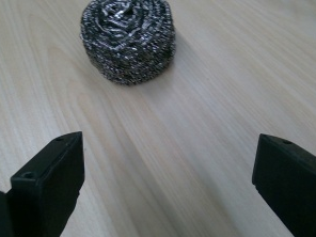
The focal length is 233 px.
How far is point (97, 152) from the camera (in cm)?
14.5
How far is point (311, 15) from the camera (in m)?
0.17
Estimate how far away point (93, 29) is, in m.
0.13
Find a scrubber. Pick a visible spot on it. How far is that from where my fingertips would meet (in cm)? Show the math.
Where the fingertips would meet: at (164, 141), depth ≈ 11.2 cm
Scrubber: at (128, 41), depth ≈ 12.8 cm
Ahead = object depth - fingertip depth = 12.8 - 11.2 = 1.6 cm
Right of the fingertips ≈ -1.8 cm
Down from the fingertips ≈ -5.4 cm
Distance = √(ahead² + right² + down²) = √(1.6² + (-1.8)² + (-5.4)²) = 5.9 cm
